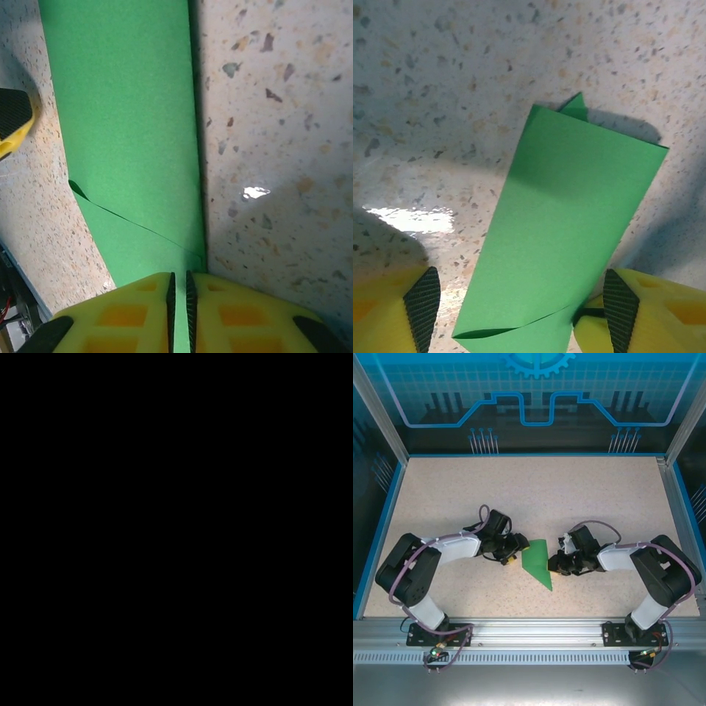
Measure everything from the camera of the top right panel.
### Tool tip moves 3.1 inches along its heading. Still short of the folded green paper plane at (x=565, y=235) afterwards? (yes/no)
no

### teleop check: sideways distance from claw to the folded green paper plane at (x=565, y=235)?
right by 21 millimeters

